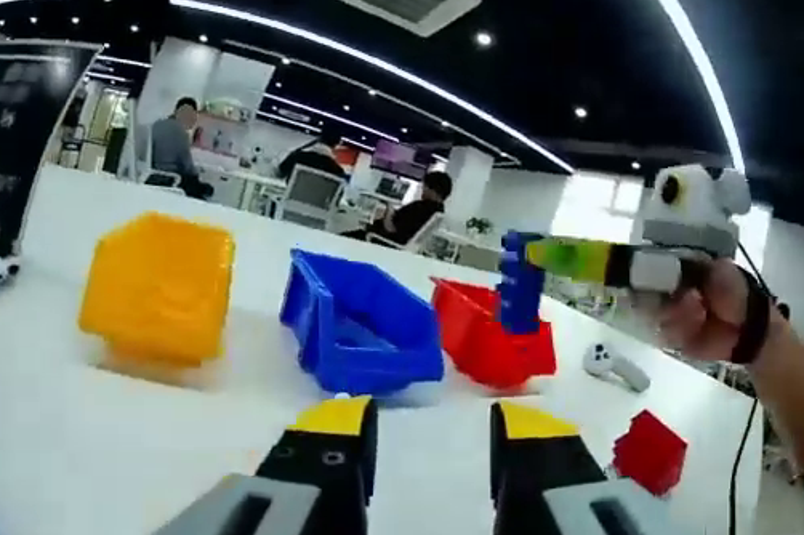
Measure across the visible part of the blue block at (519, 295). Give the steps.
True span ≈ 5.9 cm
Opposite edges: (516, 334), (524, 233)
Span in pixels = sqrt((524 - 516)^2 + (334 - 233)^2) = 101 px
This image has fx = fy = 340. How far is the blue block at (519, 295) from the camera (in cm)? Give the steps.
Distance = focal length * true span / span in pixels = 340 * 5.9 / 101 = 19.9 cm
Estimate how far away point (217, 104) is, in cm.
300.8
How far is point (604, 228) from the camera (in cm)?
474.5
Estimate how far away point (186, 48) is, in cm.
327.2
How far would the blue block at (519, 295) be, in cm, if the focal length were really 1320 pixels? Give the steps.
Distance = focal length * true span / span in pixels = 1320 * 5.9 / 101 = 77.1 cm
